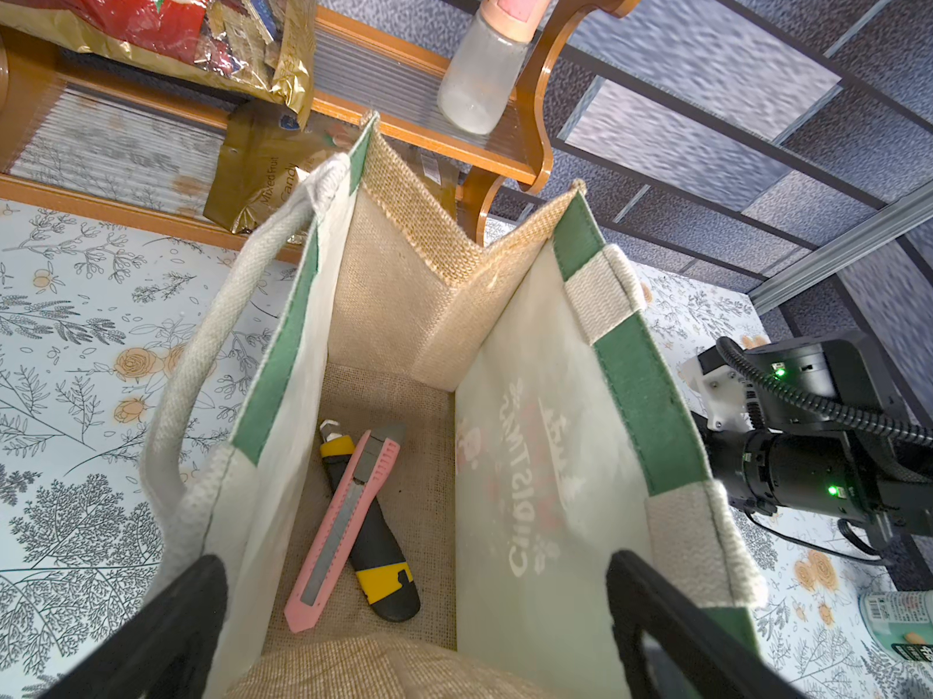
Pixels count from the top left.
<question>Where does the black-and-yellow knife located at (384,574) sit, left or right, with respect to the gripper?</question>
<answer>left</answer>
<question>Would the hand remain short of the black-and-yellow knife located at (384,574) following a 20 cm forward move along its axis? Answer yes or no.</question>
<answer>No.</answer>
